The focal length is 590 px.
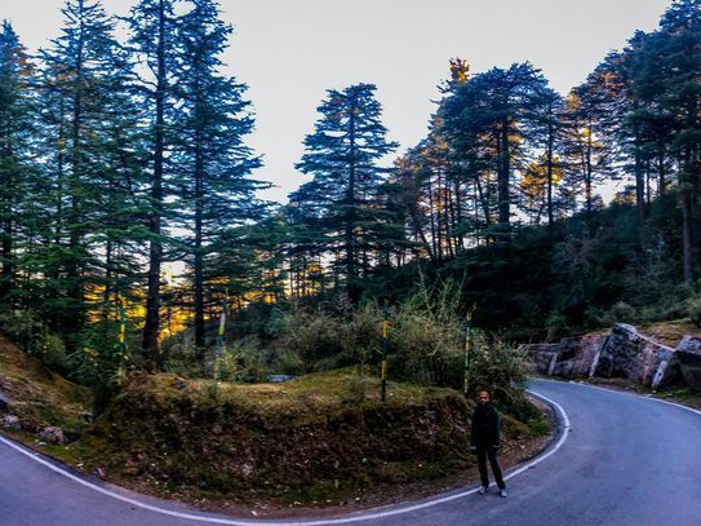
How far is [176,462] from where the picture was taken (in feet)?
29.7

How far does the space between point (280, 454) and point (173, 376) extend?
9.59ft

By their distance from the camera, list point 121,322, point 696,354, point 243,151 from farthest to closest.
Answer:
1. point 243,151
2. point 696,354
3. point 121,322

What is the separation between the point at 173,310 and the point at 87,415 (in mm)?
11326

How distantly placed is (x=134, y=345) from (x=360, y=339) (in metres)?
8.81

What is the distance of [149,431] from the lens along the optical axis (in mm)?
9545

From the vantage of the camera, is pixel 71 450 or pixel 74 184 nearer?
pixel 71 450

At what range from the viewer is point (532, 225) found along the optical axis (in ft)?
123

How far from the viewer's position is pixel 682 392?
59.0 ft

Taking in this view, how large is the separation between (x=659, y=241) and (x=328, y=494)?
26.6m

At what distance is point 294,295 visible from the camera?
42.7 metres

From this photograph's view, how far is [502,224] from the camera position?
32.6 meters

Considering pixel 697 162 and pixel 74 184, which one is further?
pixel 697 162

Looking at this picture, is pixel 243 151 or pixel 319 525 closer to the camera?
pixel 319 525

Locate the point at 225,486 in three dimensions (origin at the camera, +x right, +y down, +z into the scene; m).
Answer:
(-1.95, 3.39, 8.73)

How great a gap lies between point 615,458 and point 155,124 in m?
15.7

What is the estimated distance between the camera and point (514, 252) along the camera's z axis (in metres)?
34.4

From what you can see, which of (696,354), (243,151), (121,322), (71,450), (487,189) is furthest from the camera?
(487,189)

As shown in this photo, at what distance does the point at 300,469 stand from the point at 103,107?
17.8m

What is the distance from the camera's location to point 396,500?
29.3ft

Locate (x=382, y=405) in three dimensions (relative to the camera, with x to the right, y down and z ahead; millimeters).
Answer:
(490, 2500, 10453)

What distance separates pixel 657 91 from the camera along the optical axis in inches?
1147

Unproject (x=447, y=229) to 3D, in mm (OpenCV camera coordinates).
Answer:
(6167, -2239, 40420)
